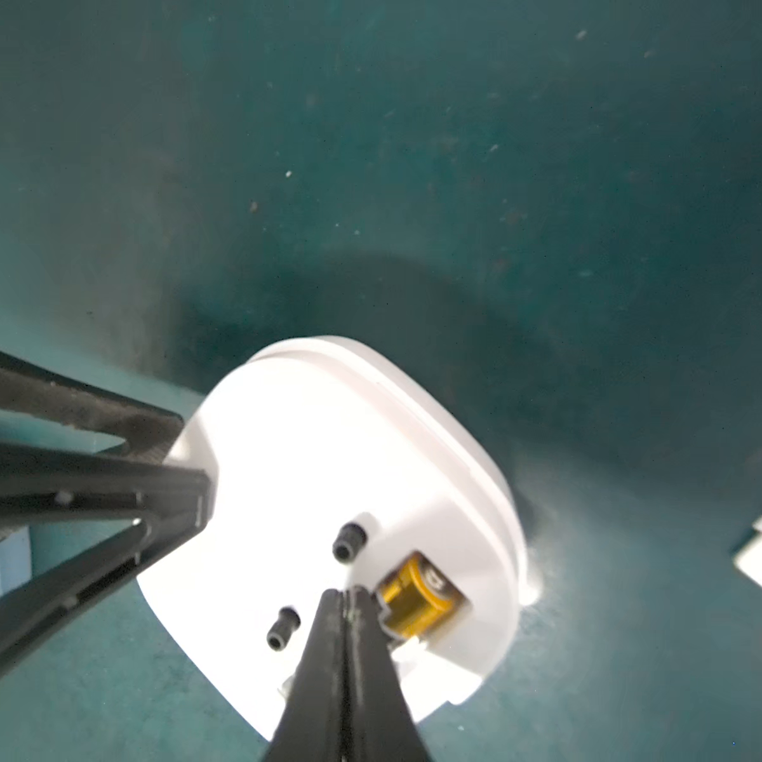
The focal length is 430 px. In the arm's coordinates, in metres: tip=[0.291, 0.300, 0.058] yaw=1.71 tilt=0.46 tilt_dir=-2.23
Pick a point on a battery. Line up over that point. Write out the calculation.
Battery: at (420, 599)
Spot straight below the gripper: (347, 591)
Gap right in the picture ≈ 0.018 m
Gap up in the picture ≈ 0.004 m
Picture right, in the arm's axes = (cos(yaw), sin(yaw)) = (cos(1.71), sin(1.71)) = (-0.139, 0.990)
Picture up, in the arm's axes = (-sin(yaw), cos(yaw)) = (-0.990, -0.139)
Move = gap right · picture right + gap up · picture up = 0.018 · (-0.139, 0.990) + 0.004 · (-0.990, -0.139) = (-0.006, 0.017) m
Target = tip + move = (0.291, 0.300) + (-0.006, 0.017) = (0.285, 0.317) m
Length of the move = √((-0.006)² + 0.017²) = 0.018 m
Already lined up (within 0.02 m)? 0.018 < 0.02, so yes
